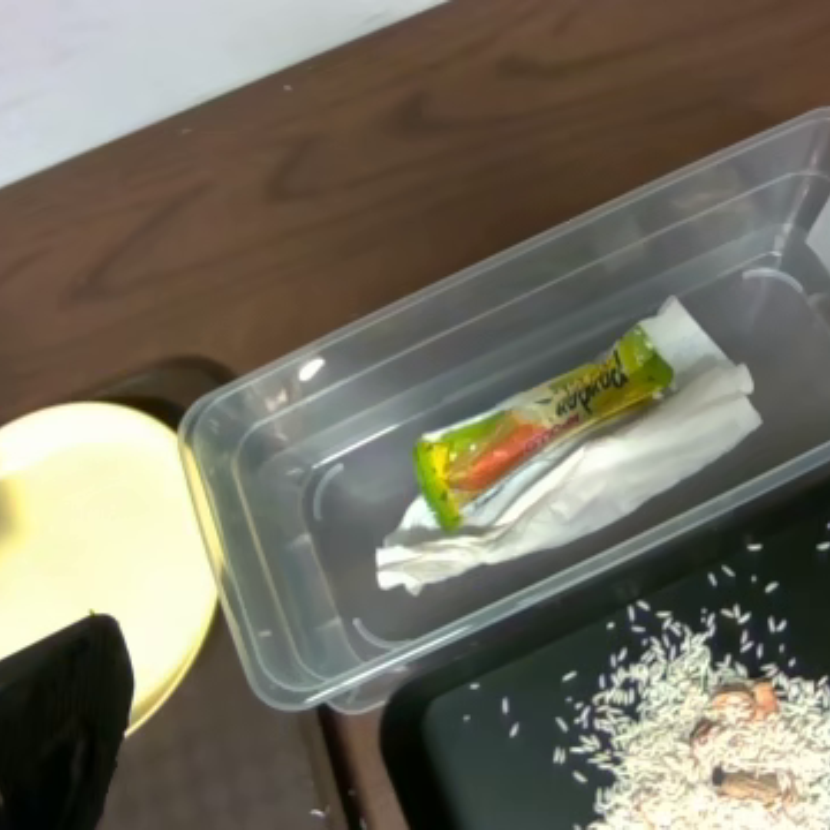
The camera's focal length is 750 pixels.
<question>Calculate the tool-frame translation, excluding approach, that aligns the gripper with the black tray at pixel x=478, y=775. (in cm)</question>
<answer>left by 0.6 centimeters; down by 22.1 centimeters</answer>
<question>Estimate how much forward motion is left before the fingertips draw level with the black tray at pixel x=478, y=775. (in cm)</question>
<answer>16.9 centimeters</answer>
